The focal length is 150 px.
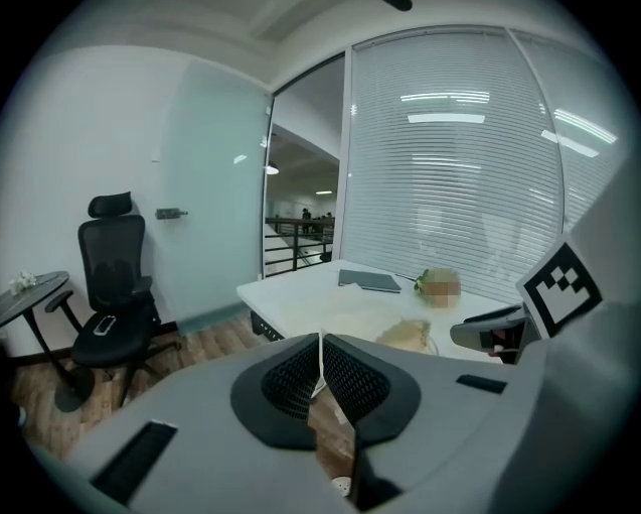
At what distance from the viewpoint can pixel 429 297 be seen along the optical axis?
1.357 ft

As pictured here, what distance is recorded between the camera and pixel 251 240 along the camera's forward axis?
1.413 m

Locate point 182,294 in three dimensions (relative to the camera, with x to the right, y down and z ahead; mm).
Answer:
(-1151, 314, 985)

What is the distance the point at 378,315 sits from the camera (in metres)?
0.344

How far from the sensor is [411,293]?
0.474 metres

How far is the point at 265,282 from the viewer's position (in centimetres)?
48.6

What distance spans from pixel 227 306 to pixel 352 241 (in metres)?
1.339

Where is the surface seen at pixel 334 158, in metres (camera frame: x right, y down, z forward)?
(0.265, -1.842, 2.549)

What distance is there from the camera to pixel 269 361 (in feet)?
0.215

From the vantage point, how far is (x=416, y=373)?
0.050 metres

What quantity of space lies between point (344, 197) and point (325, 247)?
1870mm

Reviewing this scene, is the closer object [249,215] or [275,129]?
[249,215]

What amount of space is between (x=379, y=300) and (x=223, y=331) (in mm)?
1373

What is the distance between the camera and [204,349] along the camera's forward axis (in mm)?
895

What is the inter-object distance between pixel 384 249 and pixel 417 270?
0.185 m

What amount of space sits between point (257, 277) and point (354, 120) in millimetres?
1596

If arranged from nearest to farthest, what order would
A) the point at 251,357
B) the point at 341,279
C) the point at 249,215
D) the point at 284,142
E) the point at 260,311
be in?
1. the point at 251,357
2. the point at 260,311
3. the point at 341,279
4. the point at 249,215
5. the point at 284,142

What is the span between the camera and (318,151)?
2277mm

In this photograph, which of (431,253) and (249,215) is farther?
(249,215)

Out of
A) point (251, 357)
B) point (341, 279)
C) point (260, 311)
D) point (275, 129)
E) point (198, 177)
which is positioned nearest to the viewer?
point (251, 357)

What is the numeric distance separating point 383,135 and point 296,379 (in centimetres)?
94.7

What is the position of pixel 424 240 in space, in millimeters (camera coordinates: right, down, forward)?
(465, -76, 602)

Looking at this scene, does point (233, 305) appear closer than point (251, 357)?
No
